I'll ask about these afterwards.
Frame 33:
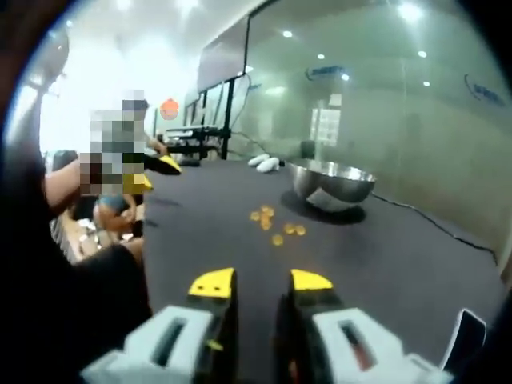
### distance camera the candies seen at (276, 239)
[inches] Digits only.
9.0

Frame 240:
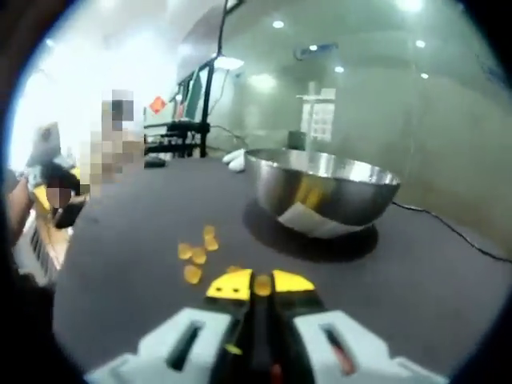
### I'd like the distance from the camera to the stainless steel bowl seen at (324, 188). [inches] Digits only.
4.6

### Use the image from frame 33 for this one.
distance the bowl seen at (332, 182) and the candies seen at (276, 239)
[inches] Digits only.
4.9

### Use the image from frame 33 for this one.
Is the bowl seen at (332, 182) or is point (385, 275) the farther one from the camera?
bowl seen at (332, 182)

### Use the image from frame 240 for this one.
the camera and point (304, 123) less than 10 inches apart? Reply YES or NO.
NO

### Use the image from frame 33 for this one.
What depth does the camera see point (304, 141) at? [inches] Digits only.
33.2

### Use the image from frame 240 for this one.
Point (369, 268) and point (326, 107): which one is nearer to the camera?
point (369, 268)

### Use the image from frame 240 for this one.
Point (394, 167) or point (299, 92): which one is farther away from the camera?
point (299, 92)

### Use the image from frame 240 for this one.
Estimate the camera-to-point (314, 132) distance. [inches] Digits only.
24.4

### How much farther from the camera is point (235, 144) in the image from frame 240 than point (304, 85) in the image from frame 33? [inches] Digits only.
14.3

